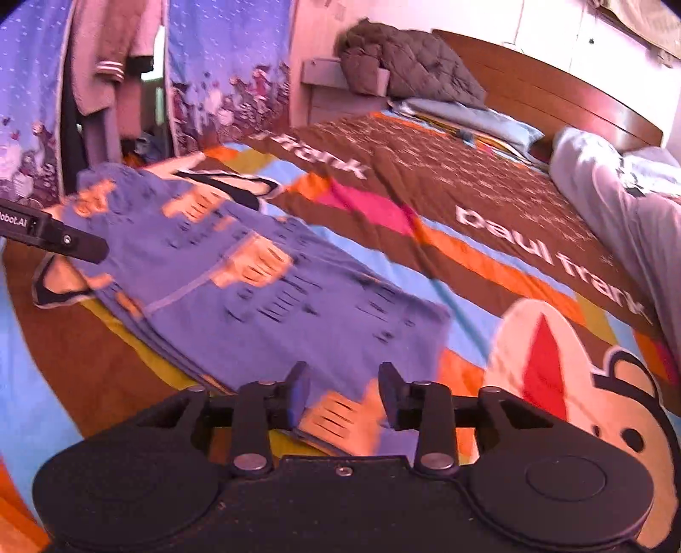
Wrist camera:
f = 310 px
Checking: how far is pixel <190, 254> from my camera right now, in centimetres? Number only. 24.6
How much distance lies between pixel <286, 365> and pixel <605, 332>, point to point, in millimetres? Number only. 402
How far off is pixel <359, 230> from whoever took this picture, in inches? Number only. 14.8
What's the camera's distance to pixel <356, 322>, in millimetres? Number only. 242
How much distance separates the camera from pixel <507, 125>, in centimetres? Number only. 118.6
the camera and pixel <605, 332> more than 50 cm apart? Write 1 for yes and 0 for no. 0
